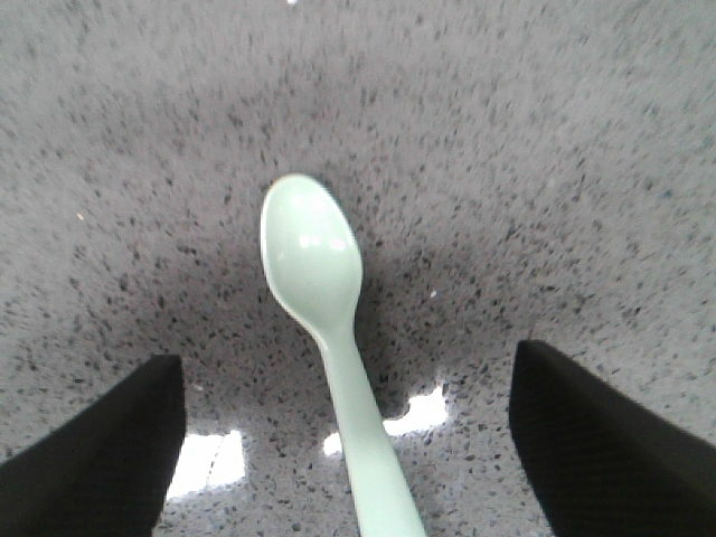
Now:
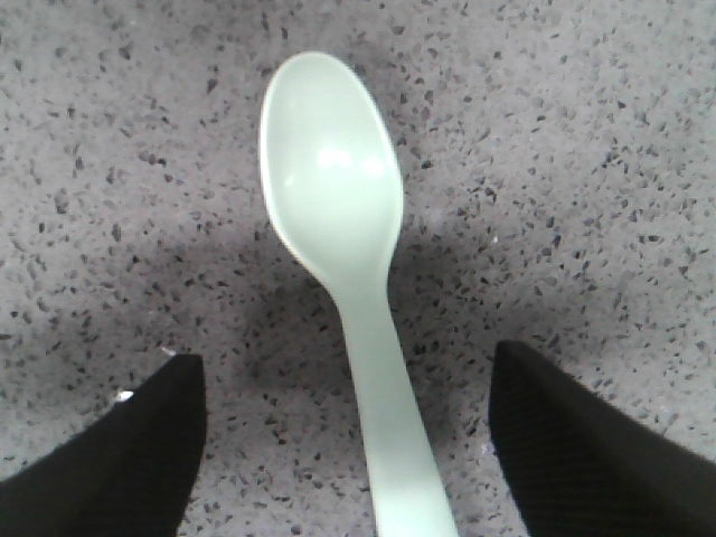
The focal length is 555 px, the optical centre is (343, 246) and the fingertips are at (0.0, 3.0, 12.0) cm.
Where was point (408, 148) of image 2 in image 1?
[365, 232]
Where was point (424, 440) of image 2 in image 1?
[389, 446]
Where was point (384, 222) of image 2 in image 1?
[349, 285]
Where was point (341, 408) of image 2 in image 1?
[327, 427]
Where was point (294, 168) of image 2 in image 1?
[284, 249]
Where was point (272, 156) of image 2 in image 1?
[269, 243]
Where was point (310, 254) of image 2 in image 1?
[298, 310]
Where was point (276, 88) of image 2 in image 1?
[271, 199]
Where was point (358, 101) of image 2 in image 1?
[326, 204]
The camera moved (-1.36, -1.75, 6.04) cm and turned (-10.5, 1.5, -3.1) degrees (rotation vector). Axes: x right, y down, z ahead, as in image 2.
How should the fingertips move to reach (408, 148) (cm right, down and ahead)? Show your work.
Match in image 1: (365, 232)
Lens distortion: small
Without the rotation = (365, 232) rotated by (10.5, -1.5, 3.1) degrees = (354, 130)
Parallax in x = 354 - 408 = -54 px
Pixels from centre = 354 - 343 = 11 px
Depth = (focal length * move right - pixels from centre * move ahead) / parallax = (555 * (-1.36) - 11 * 6.04) / (-54) = (-754.8 - 66.44) / (-54) = -821.24 / (-54) = 15.2 cm
Right of the camera = (x - centre x) * depth / focal length = (408 - 343) * 15.2 / 555 = 1.8 cm
Down from the camera = (y - centre y) * depth / focal length = (148 - 246) * 15.2 / 555 = -2.7 cm
From the fingertips = (right, down, depth) - fingertips = (1.8, -2.7, 15.2) - (0.0, 3.0, 12.0) = (1.8, -5.7, 3.2) cm
If I closed now, would that point be between the fingertips? no
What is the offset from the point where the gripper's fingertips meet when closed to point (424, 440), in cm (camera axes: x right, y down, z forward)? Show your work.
Match in image 1: (389, 446)
Lens distortion: small
Without the rotation = (389, 446) rotated by (10.5, -1.5, 3.1) degrees = (365, 339)
Parallax in y = 339 - 440 = -101 px
Pixels from centre = 339 - 246 = 93 px
Depth = (focal length * move down - pixels from centre * move ahead) / parallax = (555 * (-1.75) - 93 * 6.04) / (-101) = (-971.25 - 561.72) / (-101) = -1532.97 / (-101) = 15.2 cm
Right of the camera = (x - centre x) * depth / focal length = (424 - 343) * 15.2 / 555 = 2.2 cm
Down from the camera = (y - centre y) * depth / focal length = (440 - 246) * 15.2 / 555 = 5.3 cm
From the fingertips = (right, down, depth) - fingertips = (2.2, 5.3, 15.2) - (0.0, 3.0, 12.0) = (2.2, 2.3, 3.2) cm
If I closed now, would that point be between the fingertips? no
